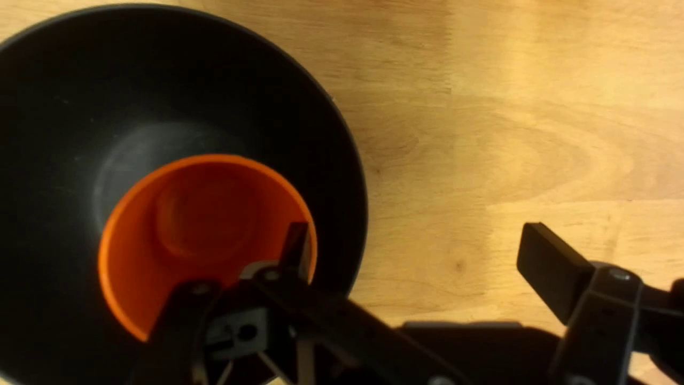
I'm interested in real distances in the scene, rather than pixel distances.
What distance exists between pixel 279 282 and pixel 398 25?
7.97 inches

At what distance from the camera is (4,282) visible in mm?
171

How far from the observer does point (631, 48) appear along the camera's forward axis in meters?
0.311

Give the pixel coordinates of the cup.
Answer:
[208,209]

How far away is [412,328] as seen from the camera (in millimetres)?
96

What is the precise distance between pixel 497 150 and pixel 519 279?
0.103m

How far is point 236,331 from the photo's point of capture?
4.41 inches

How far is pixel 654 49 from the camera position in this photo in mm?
318

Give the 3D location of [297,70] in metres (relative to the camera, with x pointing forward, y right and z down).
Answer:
(0.169, -0.020, -0.053)

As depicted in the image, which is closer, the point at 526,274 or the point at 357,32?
the point at 526,274

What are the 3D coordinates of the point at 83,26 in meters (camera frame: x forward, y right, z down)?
(0.151, -0.100, -0.065)

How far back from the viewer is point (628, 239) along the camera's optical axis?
0.335 meters

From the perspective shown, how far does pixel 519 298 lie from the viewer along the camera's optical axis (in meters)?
0.307

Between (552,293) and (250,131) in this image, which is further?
(250,131)

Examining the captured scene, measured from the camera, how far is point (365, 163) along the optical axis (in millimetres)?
257

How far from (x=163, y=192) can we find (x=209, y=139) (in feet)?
0.128

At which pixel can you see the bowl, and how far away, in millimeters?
(326, 155), 199 millimeters

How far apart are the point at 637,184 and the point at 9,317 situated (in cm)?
42.6

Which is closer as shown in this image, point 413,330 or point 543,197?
point 413,330
